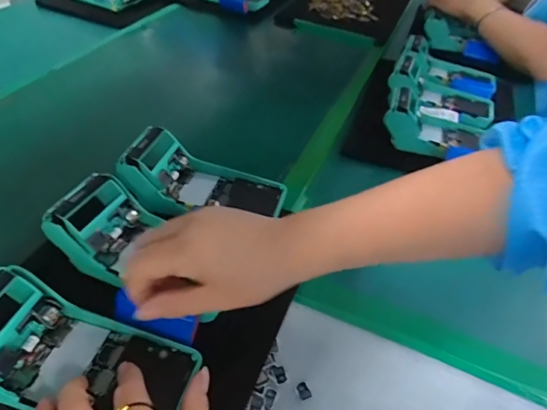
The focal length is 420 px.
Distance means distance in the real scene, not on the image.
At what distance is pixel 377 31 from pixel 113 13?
60.9 centimetres

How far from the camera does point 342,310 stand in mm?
417

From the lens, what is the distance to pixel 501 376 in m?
0.376

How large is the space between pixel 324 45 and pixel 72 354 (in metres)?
0.746

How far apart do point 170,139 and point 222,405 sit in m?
0.277

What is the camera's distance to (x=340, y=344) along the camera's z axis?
1.252 ft

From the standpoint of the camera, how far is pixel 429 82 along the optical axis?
73.6 cm

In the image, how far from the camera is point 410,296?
42.3 cm

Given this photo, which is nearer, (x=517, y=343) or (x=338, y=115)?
(x=517, y=343)

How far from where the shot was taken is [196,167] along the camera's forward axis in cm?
49.0

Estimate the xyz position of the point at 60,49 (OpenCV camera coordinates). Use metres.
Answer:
(-0.465, -0.340, 0.920)

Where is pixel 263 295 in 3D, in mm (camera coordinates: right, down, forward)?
(-7, 64, 297)

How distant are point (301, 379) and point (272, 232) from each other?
0.141 metres

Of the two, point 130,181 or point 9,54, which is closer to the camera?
point 130,181

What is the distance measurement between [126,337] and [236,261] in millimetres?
123

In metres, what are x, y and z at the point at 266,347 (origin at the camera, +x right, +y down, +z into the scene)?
(-0.007, 0.129, 0.379)

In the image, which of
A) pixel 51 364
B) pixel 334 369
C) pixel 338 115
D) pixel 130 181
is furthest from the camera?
pixel 338 115

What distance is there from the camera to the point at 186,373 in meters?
0.319

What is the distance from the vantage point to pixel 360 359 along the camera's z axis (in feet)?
1.223

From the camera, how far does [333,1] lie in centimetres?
101.9

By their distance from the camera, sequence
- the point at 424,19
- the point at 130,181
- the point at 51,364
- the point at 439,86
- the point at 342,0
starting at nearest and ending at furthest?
the point at 51,364 → the point at 130,181 → the point at 439,86 → the point at 424,19 → the point at 342,0

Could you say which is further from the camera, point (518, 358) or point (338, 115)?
point (338, 115)

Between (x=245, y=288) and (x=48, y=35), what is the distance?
35.41 inches
